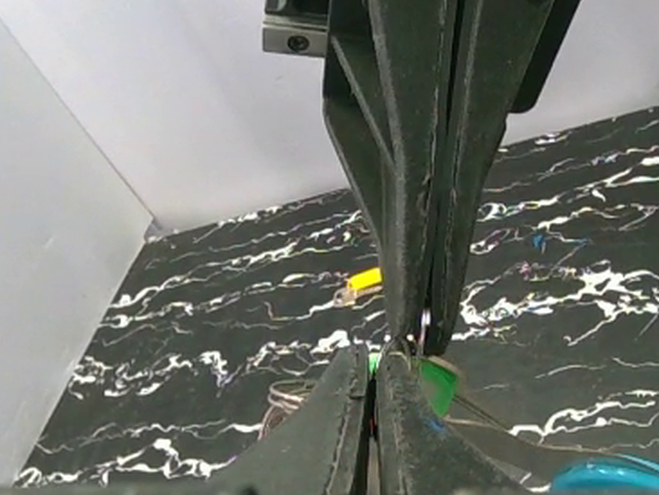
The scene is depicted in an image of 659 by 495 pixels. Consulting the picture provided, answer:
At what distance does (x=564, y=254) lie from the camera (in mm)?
638

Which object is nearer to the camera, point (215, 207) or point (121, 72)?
point (121, 72)

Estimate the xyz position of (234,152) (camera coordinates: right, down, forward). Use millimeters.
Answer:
(-122, -123, 935)

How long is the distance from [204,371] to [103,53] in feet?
1.337

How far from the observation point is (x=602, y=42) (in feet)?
2.425

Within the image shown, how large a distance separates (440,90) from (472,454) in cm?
7.9

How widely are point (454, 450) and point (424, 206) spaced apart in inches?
2.65

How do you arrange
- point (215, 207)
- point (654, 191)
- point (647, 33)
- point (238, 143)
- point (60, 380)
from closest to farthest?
point (654, 191), point (647, 33), point (60, 380), point (238, 143), point (215, 207)

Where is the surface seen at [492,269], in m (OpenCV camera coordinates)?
(0.156, 0.021, 0.666)

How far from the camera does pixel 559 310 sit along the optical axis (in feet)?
1.946

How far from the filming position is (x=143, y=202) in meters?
1.040

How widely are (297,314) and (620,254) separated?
12.93 inches

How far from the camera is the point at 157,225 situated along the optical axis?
3.477ft

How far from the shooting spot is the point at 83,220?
937mm

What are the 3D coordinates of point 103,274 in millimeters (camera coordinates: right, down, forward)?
(-297, 36, 951)

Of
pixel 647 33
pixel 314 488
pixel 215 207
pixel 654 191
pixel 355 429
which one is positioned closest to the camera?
pixel 314 488

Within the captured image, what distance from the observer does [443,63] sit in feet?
0.459

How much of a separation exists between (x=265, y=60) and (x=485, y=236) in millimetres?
330

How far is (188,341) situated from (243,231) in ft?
0.599

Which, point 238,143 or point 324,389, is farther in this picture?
point 238,143

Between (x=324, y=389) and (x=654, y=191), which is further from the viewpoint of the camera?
(x=654, y=191)

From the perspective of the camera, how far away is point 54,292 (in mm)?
873

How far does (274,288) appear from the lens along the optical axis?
2.626ft
